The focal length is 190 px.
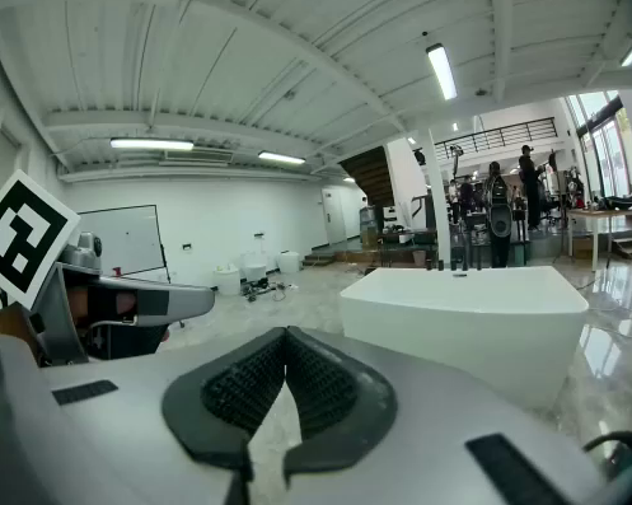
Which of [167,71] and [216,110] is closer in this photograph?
[167,71]

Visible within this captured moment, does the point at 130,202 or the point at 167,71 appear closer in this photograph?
the point at 167,71

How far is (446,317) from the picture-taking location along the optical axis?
94.5 cm

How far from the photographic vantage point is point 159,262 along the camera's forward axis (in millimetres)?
2202

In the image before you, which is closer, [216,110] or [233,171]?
[216,110]

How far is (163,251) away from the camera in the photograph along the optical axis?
2.247 m

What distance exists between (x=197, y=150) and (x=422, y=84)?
13.132ft

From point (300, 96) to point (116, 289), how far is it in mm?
3162

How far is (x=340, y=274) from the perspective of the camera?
4.137m

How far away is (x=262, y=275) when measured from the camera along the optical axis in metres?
3.949

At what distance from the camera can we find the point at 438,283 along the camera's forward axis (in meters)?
1.528

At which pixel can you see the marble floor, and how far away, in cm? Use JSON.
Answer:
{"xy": [307, 305], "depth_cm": 270.2}

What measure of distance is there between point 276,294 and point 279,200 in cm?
286.3

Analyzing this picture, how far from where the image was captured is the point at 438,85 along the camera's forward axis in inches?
88.69

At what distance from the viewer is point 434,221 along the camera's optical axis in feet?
13.029

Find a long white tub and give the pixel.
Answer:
(472, 303)

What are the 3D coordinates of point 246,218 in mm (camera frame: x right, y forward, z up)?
(-1685, 4410, 822)

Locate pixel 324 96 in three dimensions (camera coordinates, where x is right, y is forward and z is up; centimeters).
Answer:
(20.6, 237.6, 231.9)

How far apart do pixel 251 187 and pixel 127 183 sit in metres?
2.813

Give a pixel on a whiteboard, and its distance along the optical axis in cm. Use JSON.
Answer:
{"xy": [130, 239], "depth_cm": 190.5}
